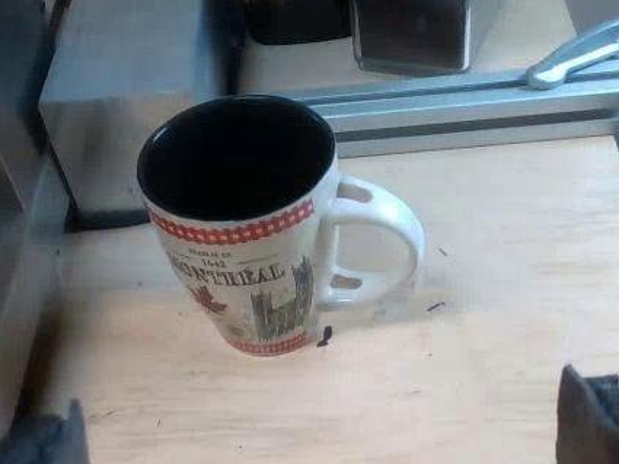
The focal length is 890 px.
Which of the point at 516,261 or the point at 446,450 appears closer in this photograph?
the point at 446,450

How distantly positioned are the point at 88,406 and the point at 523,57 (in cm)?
34.0

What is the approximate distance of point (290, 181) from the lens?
0.402 meters

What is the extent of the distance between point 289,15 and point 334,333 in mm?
252

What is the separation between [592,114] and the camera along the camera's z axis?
1.646ft

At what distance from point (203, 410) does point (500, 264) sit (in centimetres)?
16.5

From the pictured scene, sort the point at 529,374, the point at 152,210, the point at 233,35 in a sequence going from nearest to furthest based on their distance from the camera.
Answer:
the point at 152,210 → the point at 529,374 → the point at 233,35

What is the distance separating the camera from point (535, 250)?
1.476 feet

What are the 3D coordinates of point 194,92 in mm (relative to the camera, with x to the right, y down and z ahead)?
(-57, -70, 448)

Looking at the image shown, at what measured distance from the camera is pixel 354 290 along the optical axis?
40.4 centimetres

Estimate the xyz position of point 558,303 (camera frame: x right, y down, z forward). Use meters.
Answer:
(0.118, 0.034, 0.424)

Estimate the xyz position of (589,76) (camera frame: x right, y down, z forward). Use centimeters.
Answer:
(15.3, -8.5, 49.6)

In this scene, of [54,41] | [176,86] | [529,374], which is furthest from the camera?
[54,41]

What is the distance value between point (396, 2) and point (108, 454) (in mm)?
320

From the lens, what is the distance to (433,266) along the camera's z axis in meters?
0.449

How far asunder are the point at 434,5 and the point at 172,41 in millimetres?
164

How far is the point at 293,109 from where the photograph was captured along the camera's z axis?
15.20 inches

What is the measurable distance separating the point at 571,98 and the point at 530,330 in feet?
0.475

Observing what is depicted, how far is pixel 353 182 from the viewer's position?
1.206ft

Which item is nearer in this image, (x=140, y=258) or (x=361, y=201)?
(x=361, y=201)

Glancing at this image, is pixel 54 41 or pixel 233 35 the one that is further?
pixel 233 35

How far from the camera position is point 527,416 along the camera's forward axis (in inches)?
14.94

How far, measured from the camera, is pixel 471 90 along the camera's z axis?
1.656 feet
